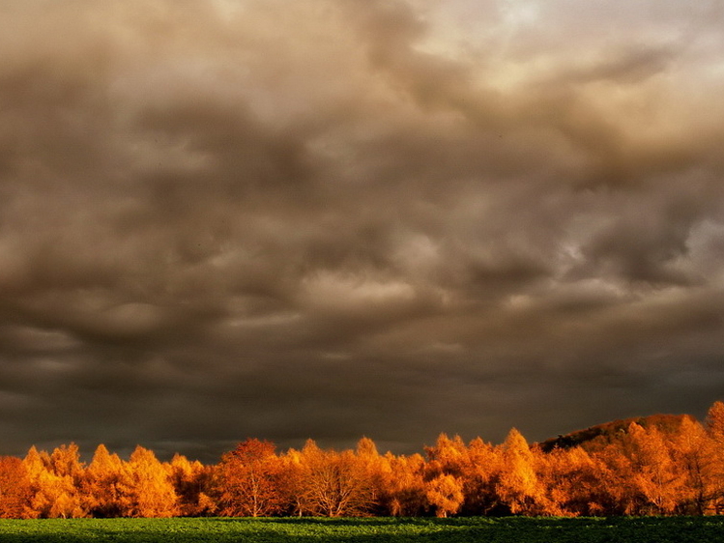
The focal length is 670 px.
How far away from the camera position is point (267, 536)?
48.2 m

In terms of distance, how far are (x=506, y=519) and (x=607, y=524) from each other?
15.5 metres

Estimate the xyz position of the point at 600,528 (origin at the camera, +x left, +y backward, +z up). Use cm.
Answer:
(-1652, -4846, -1784)

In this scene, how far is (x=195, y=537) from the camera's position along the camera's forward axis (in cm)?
4836

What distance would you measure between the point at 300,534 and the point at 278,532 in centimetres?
293

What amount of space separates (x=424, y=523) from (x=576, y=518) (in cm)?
1403

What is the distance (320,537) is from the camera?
4622 cm

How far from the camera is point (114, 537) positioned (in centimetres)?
4601

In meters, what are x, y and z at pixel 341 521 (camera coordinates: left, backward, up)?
(2.11, -66.66, -24.51)

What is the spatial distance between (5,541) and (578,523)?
42.4m

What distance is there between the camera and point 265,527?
58.8 metres

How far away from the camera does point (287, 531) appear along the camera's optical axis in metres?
52.3

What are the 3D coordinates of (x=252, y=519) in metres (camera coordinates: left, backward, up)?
(12.53, -76.56, -28.17)

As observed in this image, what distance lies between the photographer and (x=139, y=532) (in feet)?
171

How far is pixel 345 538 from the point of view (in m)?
45.4

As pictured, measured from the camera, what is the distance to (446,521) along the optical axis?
63455mm

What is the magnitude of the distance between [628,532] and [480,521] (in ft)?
67.9
